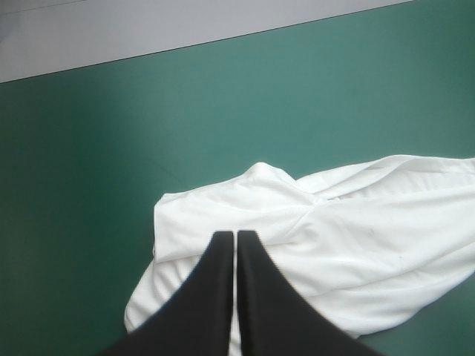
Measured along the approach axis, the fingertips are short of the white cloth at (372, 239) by 0.284 meters.
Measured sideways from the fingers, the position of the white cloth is 0.169 meters to the right.
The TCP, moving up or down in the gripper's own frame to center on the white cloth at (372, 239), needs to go 0.178 meters down.
